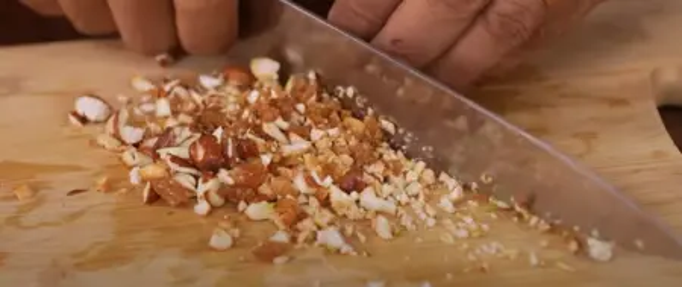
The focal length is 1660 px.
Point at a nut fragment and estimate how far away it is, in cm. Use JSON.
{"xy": [172, 192], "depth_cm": 47.6}
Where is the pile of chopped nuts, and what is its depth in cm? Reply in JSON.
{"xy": [273, 158], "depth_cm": 48.8}
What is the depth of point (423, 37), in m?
0.50
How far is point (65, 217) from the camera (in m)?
0.47
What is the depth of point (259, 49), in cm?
52.2
